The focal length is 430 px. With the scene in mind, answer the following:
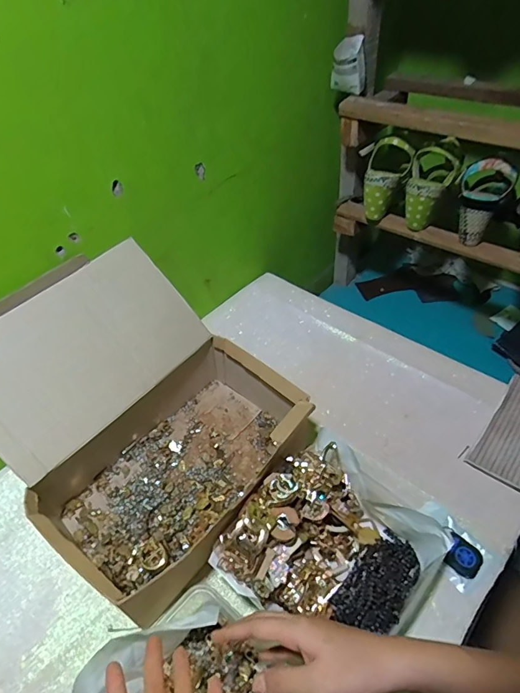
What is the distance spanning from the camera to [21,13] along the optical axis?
1.410 ft

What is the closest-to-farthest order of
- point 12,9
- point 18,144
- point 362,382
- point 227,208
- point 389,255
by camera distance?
point 12,9, point 18,144, point 362,382, point 227,208, point 389,255

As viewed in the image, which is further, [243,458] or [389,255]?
[389,255]

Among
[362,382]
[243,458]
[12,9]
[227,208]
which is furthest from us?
[227,208]

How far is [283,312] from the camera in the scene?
831mm

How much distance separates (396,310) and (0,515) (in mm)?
874

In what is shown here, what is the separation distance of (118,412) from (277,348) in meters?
0.296

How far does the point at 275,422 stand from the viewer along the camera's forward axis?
66.3cm

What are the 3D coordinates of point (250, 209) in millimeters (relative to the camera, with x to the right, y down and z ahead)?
(-19, -259, 830)

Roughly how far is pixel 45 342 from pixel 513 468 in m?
0.641

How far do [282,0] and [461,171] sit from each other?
39.9 cm

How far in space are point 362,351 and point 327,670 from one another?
509mm

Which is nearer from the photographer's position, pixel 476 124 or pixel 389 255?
pixel 476 124

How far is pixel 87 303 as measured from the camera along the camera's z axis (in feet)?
1.964

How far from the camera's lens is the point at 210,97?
0.657 m

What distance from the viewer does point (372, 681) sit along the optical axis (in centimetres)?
30.7

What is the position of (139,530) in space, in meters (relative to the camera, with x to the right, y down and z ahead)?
(-0.157, 0.238, 0.554)

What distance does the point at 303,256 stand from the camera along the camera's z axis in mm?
1045

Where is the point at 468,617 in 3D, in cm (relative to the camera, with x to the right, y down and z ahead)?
(23.1, 30.0, 47.7)

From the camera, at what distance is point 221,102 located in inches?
26.63

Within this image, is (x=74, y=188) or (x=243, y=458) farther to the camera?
(x=243, y=458)

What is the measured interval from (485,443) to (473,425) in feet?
0.159

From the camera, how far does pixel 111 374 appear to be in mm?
589
